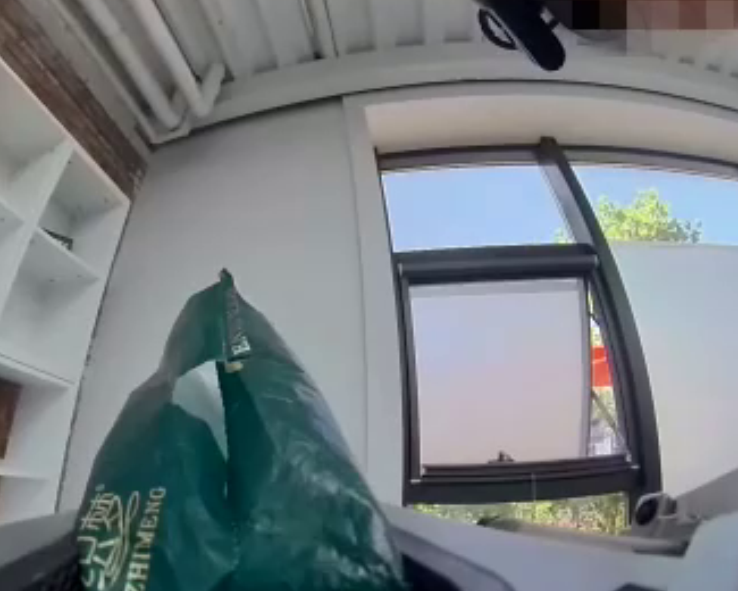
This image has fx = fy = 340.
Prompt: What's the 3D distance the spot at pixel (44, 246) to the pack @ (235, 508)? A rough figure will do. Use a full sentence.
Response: Between the spot at pixel (44, 246) and the pack @ (235, 508), the distance is 99 cm.

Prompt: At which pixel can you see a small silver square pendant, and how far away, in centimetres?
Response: I'd need a view that shows the small silver square pendant, and this one doesn't.

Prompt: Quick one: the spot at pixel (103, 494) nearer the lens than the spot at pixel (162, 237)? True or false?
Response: true

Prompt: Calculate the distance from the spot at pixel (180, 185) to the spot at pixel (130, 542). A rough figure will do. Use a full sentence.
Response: The 3D distance between the spot at pixel (180, 185) and the spot at pixel (130, 542) comes to 176 cm.

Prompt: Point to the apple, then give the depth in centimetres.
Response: I can't see the apple here.

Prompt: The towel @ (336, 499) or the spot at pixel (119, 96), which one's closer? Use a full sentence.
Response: I don't see any towel in this image.

